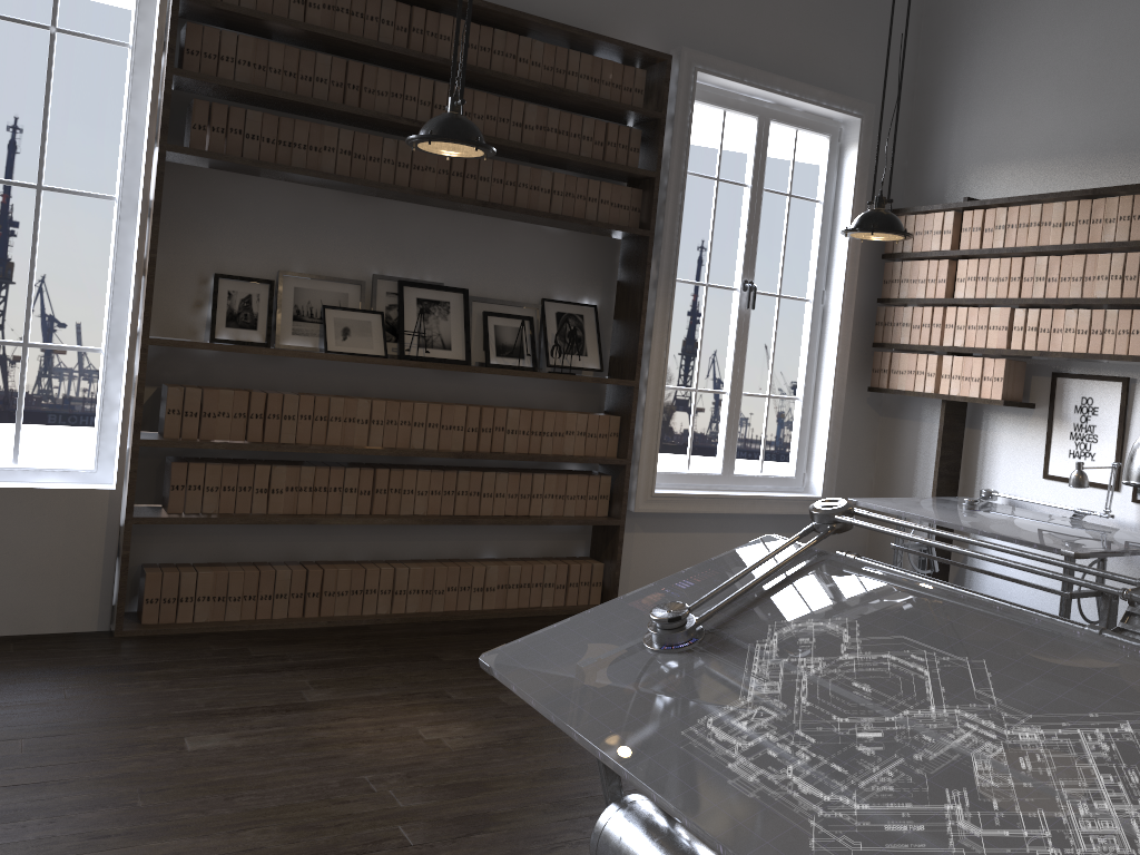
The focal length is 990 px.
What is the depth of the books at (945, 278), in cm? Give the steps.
Edges: (948, 259), (943, 298)
True span ~ 22.7 cm
Span in pixels = sqrt((948 - 943)**2 + (298 - 259)**2) = 39 px
Depth = focal length * true span / span in pixels = 990 * 22.7 / 39 = 576.2 cm
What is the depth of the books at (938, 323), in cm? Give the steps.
Edges: (939, 306), (934, 345)
True span ~ 23.1 cm
Span in pixels = sqrt((939 - 934)**2 + (345 - 306)**2) = 39 px
Depth = focal length * true span / span in pixels = 990 * 23.1 / 39 = 586.4 cm
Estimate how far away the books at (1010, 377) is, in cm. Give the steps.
Edges: (1010, 358), (1006, 400)
True span ~ 22.8 cm
Span in pixels = sqrt((1010 - 1006)**2 + (400 - 358)**2) = 42 px
Depth = focal length * true span / span in pixels = 990 * 22.8 / 42 = 537.4 cm
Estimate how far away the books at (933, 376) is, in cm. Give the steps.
Edges: (935, 354), (931, 393)
True span ~ 22.8 cm
Span in pixels = sqrt((935 - 931)**2 + (393 - 354)**2) = 39 px
Depth = focal length * true span / span in pixels = 990 * 22.8 / 39 = 578.8 cm
